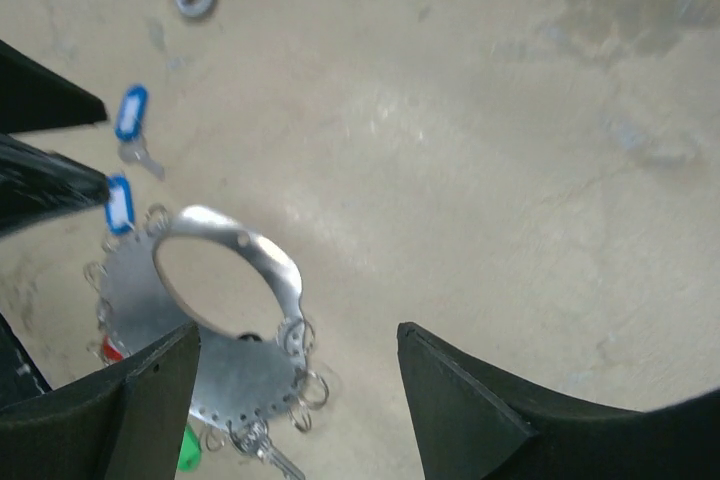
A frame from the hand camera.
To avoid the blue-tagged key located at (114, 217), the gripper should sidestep right.
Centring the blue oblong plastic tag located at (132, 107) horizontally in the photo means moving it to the right.
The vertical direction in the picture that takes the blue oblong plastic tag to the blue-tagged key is down.
